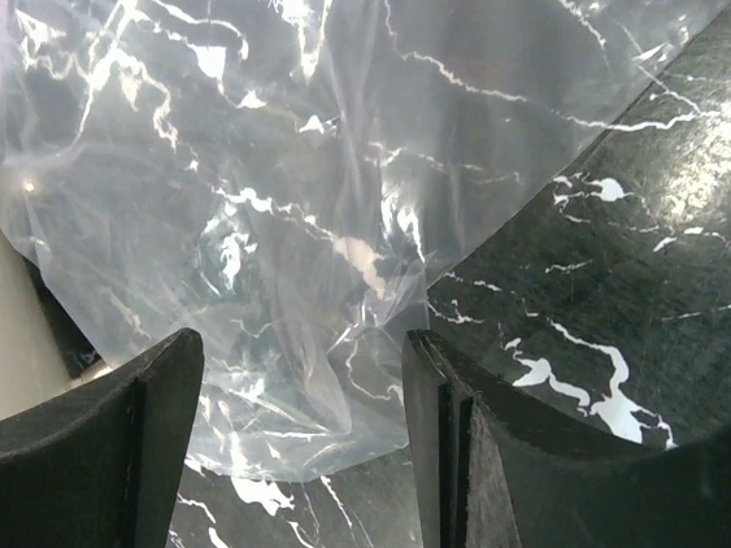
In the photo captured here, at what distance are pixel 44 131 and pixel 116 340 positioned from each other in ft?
0.441

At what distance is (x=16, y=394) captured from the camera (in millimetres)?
233

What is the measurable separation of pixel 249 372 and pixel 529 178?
14.0 centimetres

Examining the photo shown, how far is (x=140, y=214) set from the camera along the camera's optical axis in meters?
0.264

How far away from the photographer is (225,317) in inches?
9.63

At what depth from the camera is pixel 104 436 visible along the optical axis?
8.8cm

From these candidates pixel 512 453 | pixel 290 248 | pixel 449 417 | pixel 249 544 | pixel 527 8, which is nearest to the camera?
pixel 512 453

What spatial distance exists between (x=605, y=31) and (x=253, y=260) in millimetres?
150

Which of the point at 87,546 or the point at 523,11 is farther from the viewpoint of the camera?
the point at 523,11

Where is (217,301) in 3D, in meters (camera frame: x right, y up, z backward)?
(-0.066, -0.012, -0.247)

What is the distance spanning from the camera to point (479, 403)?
9.5 centimetres

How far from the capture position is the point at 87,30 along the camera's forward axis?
283mm

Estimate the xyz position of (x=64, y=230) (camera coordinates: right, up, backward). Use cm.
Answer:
(-14.8, 2.1, -26.7)

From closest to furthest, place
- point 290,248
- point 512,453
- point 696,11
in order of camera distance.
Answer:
point 512,453 → point 696,11 → point 290,248

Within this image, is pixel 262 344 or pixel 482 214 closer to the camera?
pixel 482 214

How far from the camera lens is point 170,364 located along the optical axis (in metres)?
0.124

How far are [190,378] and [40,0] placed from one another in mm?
281

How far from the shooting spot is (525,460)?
7.4cm

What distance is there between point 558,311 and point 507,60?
7.4 cm

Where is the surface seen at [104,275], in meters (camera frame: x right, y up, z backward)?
(-0.126, -0.001, -0.264)

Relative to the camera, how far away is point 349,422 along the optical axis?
0.705 ft

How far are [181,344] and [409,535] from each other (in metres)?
0.124

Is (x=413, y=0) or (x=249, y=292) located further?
(x=249, y=292)
